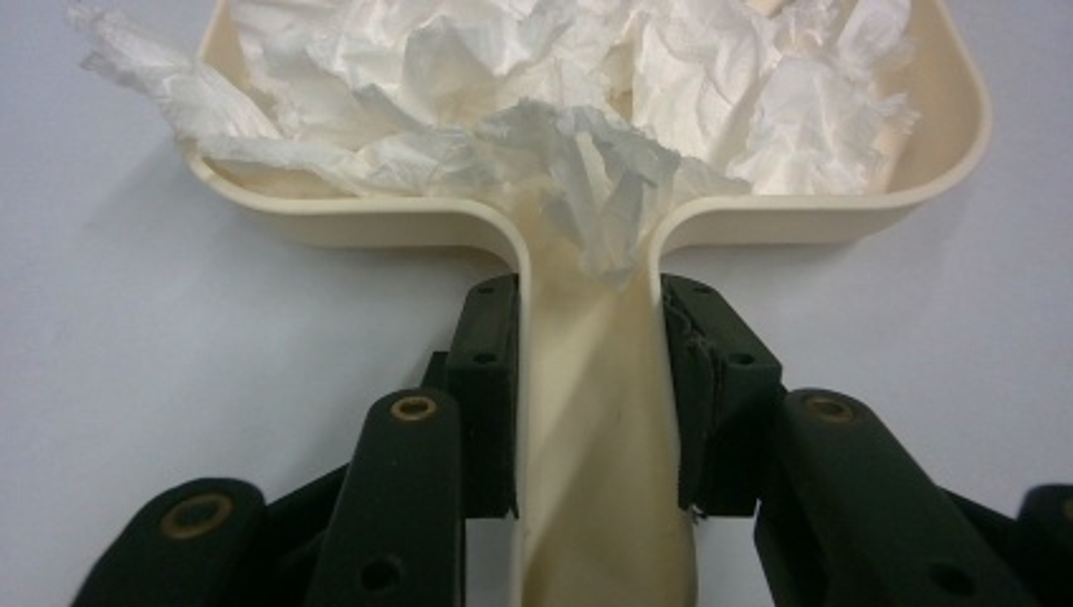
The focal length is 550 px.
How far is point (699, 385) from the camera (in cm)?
7.3
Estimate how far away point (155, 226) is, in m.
0.138
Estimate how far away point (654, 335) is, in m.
0.088
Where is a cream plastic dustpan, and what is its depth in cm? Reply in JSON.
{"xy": [601, 529], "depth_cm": 8.2}
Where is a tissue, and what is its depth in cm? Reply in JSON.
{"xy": [431, 99], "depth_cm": 12.0}
